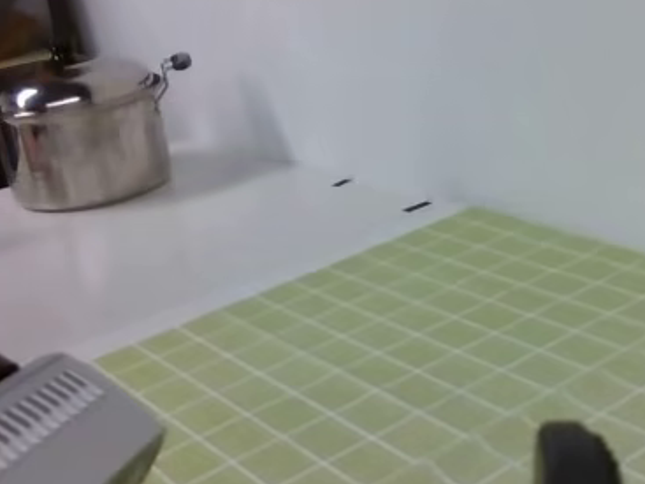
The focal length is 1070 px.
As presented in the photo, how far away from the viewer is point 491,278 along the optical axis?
0.927 metres

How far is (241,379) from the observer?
809 millimetres

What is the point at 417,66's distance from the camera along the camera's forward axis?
1134 millimetres

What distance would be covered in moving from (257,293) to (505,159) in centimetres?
28.8

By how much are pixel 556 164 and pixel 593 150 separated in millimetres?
51

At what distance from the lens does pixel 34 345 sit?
0.940m

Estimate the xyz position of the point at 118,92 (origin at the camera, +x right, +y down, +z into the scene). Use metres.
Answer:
(-0.249, -0.183, 1.336)

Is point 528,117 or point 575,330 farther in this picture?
point 528,117

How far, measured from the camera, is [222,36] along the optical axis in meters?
1.465

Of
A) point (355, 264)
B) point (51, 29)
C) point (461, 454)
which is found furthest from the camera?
point (51, 29)

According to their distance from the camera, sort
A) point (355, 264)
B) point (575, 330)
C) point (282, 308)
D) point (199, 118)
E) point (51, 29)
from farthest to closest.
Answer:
point (51, 29)
point (199, 118)
point (355, 264)
point (282, 308)
point (575, 330)

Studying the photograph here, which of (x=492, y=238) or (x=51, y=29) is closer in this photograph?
(x=492, y=238)

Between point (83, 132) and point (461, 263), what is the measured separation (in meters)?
0.556

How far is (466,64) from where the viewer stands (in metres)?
1.067

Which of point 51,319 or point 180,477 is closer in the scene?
point 180,477

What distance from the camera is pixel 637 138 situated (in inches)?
35.94

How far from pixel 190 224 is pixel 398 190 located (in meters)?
0.239

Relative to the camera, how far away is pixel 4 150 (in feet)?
4.469

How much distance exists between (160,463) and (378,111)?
615mm

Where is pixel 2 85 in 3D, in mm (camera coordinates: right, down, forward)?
(-392, -192, 1353)

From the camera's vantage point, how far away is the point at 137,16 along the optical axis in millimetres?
1668

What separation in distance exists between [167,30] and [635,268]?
91.2 centimetres

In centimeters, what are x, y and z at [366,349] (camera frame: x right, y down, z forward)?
(3.4, 8.4, 83.0)
